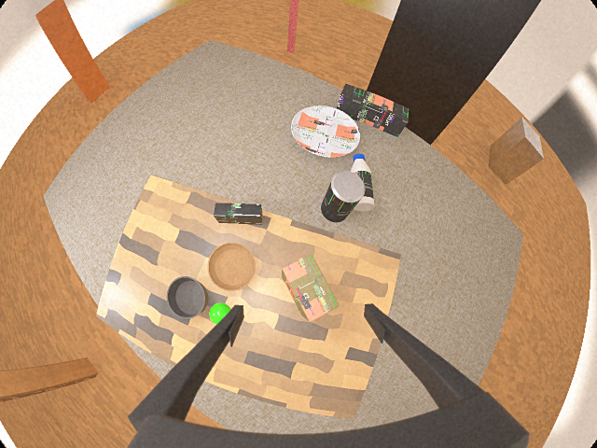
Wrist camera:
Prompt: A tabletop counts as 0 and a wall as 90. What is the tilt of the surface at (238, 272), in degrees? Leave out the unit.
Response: 0

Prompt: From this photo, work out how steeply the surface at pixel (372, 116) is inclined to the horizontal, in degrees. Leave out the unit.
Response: 90

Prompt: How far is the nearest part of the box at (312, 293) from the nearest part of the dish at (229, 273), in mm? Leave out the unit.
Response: 54

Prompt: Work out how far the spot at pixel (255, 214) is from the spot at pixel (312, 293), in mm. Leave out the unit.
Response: 206

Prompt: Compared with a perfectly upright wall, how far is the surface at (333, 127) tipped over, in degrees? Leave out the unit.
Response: 90

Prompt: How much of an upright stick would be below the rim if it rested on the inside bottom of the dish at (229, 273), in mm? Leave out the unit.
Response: 14

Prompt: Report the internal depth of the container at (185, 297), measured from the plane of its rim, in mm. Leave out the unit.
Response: 31

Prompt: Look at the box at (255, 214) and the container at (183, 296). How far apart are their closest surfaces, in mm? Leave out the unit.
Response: 133

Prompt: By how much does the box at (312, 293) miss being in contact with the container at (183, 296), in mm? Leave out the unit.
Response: 158

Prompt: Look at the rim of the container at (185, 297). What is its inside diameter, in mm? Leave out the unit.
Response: 81

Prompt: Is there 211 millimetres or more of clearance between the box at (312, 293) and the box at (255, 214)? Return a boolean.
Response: false

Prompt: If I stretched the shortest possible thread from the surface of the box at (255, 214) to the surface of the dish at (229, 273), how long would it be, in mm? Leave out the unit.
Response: 46

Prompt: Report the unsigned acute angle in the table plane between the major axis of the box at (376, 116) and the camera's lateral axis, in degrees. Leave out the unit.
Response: 20

